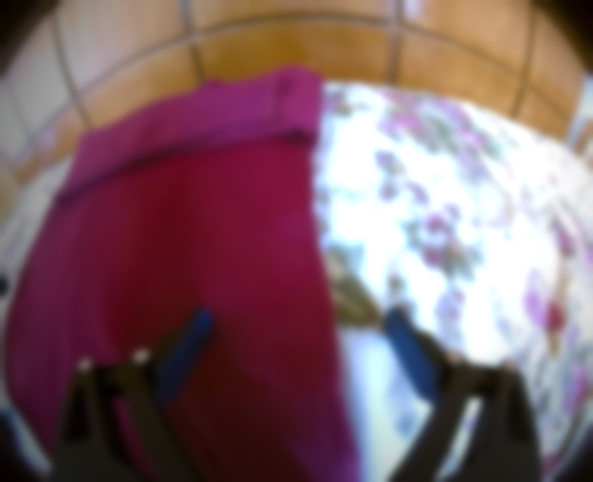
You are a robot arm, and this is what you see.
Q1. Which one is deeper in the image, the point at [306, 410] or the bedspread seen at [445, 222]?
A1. The bedspread seen at [445, 222] is the farther one.

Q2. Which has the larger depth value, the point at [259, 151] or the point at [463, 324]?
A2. It's the point at [259, 151].

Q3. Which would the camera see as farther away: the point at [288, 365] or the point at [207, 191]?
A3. The point at [207, 191], by depth.

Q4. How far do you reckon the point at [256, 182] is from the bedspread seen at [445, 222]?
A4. It comes to 5.6 inches.

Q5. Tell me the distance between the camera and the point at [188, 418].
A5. It's roughly 3.3 inches from the lens.

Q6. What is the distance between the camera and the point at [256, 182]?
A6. The depth is 6.1 inches.

